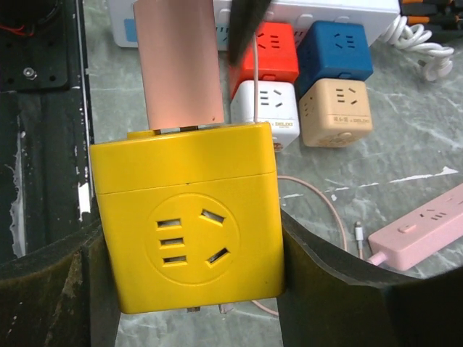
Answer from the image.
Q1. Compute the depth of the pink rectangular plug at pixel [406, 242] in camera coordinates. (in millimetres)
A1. 317 millimetres.

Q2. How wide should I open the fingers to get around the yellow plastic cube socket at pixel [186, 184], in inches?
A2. 2.2 inches.

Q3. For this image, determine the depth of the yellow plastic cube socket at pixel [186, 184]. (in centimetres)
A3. 9.8 centimetres.

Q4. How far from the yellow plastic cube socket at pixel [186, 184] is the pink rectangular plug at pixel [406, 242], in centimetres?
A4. 30.6 centimetres.

